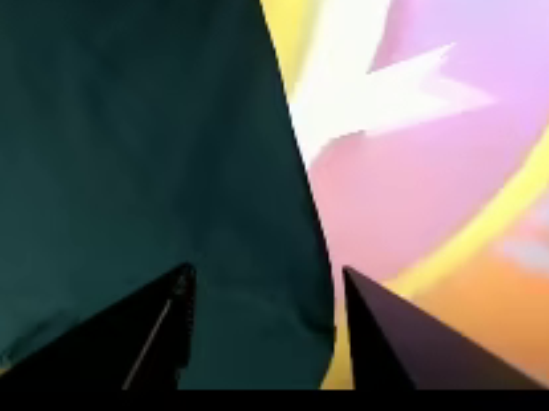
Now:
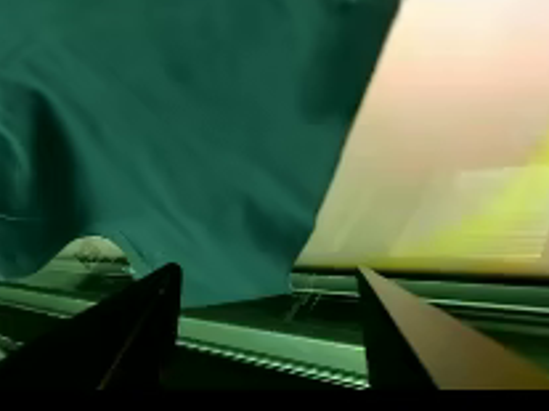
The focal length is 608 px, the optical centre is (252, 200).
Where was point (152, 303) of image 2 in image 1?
on the gripper
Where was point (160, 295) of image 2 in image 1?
on the gripper
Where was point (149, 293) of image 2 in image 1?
on the gripper
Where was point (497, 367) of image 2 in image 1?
on the gripper
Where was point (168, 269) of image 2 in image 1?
on the gripper
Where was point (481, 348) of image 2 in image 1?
on the gripper
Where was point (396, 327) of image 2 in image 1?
on the gripper
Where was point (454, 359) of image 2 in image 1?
on the gripper
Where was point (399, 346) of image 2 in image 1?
on the gripper
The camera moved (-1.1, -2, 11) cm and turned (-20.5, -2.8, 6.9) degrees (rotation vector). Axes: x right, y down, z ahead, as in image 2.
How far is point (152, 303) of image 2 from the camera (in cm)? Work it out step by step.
Match in image 1: it moves with the camera, so can't triangulate
Estimated depth ≈ 13.7 cm
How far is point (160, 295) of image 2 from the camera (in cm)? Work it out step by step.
Match in image 1: it moves with the camera, so can't triangulate
Estimated depth ≈ 14.3 cm
